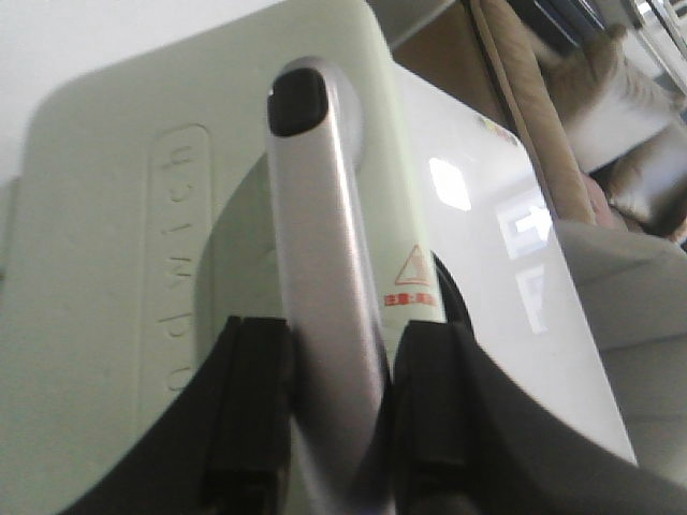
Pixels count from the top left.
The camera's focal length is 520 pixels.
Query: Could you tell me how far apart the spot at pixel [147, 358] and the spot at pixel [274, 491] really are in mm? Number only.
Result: 96
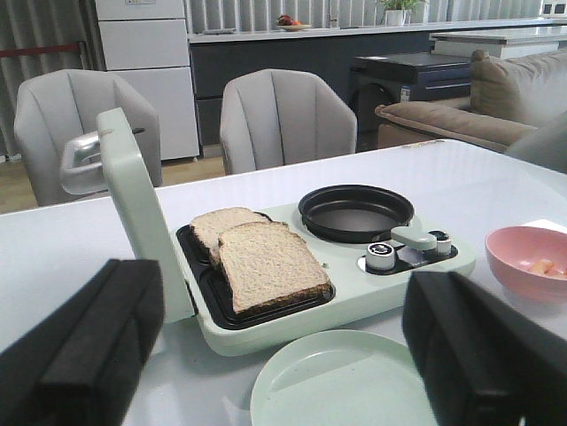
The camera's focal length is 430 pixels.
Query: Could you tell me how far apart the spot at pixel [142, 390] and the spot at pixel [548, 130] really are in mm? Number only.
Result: 1046
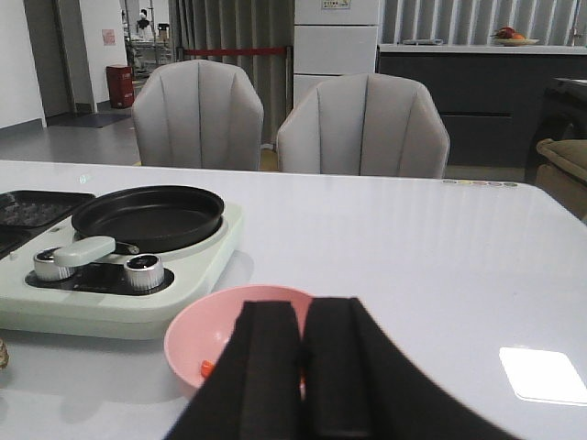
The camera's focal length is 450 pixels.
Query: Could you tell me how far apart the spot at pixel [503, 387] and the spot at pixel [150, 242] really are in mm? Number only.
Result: 341
